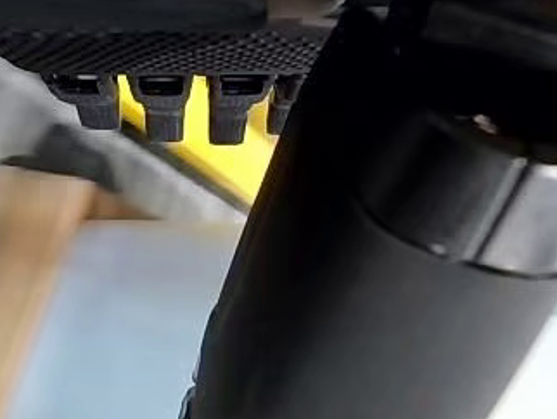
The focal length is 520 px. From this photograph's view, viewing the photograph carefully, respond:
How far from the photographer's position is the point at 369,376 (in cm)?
6.6

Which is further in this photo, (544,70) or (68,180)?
(68,180)

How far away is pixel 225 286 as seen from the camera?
2.98 inches

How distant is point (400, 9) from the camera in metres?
0.057

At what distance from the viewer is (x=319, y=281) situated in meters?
0.062

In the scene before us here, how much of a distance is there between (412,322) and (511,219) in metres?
0.015

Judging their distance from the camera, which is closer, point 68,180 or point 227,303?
point 227,303

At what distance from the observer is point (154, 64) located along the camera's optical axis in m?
0.092

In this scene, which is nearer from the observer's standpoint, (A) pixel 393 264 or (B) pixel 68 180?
(A) pixel 393 264

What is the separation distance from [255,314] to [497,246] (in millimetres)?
29

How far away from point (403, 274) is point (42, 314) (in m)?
0.592

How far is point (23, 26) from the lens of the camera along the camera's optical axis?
0.202ft

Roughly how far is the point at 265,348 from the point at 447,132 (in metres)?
0.034

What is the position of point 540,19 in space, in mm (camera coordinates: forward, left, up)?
(56, -26, 19)

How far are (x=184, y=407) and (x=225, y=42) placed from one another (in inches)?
2.34

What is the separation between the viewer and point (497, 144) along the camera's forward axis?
0.173 ft

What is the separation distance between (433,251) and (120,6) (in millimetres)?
43

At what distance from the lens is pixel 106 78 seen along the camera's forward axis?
11.6cm

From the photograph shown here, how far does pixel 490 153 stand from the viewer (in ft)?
0.172

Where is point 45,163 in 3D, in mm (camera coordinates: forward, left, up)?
(766, 357, 68)

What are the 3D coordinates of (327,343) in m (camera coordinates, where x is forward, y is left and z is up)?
(0.064, -0.005, -0.016)
